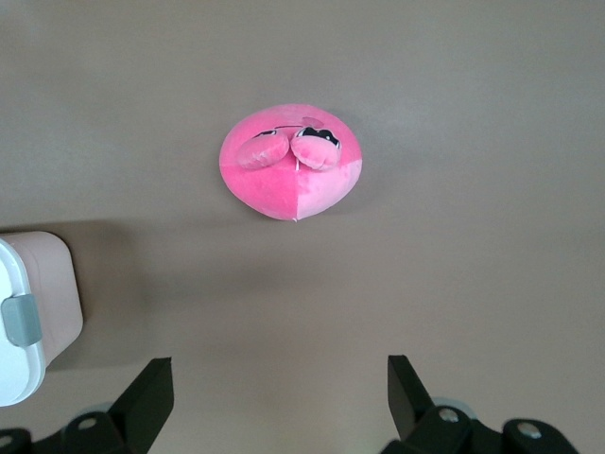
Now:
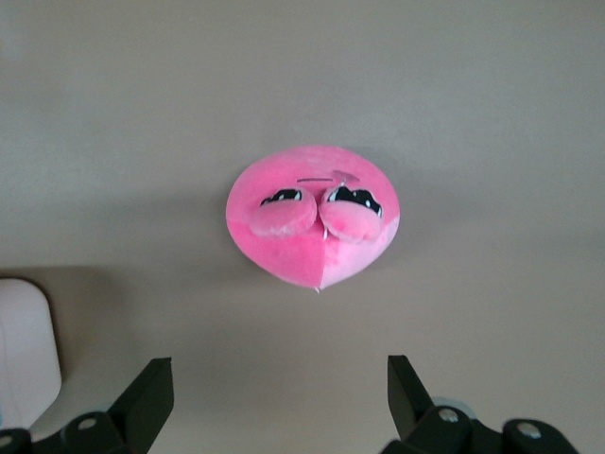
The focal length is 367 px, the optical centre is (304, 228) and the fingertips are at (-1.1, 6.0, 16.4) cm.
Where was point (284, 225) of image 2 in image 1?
[262, 151]
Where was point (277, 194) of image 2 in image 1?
[258, 134]
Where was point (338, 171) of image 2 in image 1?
[307, 118]
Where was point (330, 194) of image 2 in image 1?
[299, 132]
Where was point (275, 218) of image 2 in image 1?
[256, 147]
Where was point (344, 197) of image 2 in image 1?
[309, 133]
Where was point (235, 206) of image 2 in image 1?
[226, 153]
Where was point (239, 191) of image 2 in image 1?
[230, 141]
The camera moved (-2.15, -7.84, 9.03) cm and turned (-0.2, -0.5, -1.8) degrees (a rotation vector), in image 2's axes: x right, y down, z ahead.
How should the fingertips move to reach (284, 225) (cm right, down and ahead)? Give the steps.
Same point in image 1: (262, 151)
Lens distortion: small
Corrected for the turn = (262, 151) rotated by (0.2, 0.5, 1.8) degrees = (268, 149)
Parallax in y = 149 - 225 = -76 px
Pixels from centre = 149 - 228 = -79 px
Depth = (focal length · move down - pixels from centre · move ahead) / parallax = (367 · (-7.84) - (-79) · 9.03) / (-76) = (-2877.28 - (-713.37)) / (-76) = -2163.91 / (-76) = 28.5 cm
Right of the camera = (x - centre x) · depth / focal length = (284 - 304) · 28.5 / 367 = -1.6 cm
Down from the camera = (y - centre y) · depth / focal length = (225 - 228) · 28.5 / 367 = -0.2 cm
From the fingertips = (right, down, depth) - fingertips = (-1.6, -0.2, 28.5) - (-1.1, 6.0, 16.4) = (-0.5, -6.2, 12.1) cm
Would the fingertips close on that exact spot? no
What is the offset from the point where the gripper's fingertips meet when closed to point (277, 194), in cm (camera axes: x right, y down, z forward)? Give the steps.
Same point in image 1: (258, 134)
Lens distortion: small
Corrected for the turn = (258, 134) rotated by (0.2, 0.5, 1.8) degrees = (264, 131)
Parallax in y = 131 - 194 = -63 px
Pixels from centre = 131 - 228 = -97 px
Depth = (focal length · move down - pixels from centre · move ahead) / parallax = (367 · (-7.84) - (-97) · 9.03) / (-63) = (-2877.28 - (-875.91)) / (-63) = -2001.37 / (-63) = 31.8 cm
Right of the camera = (x - centre x) · depth / focal length = (277 - 304) · 31.8 / 367 = -2.3 cm
Down from the camera = (y - centre y) · depth / focal length = (194 - 228) · 31.8 / 367 = -2.9 cm
From the fingertips = (right, down, depth) - fingertips = (-2.3, -2.9, 31.8) - (-1.1, 6.0, 16.4) = (-1.2, -8.9, 15.4) cm
Would the fingertips close on that exact spot? no
